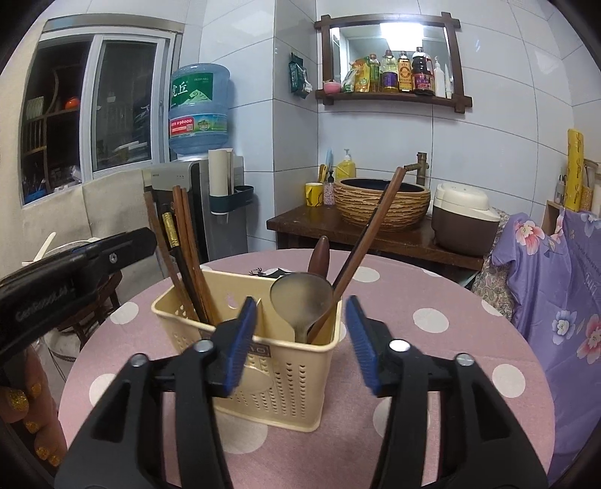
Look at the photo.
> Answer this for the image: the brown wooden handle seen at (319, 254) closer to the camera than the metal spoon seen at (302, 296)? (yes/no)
No.
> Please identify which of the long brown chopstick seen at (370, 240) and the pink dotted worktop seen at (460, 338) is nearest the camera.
The long brown chopstick.
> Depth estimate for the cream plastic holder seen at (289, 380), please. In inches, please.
5.8 inches.
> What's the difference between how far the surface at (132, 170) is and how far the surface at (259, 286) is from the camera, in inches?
22.6 inches.
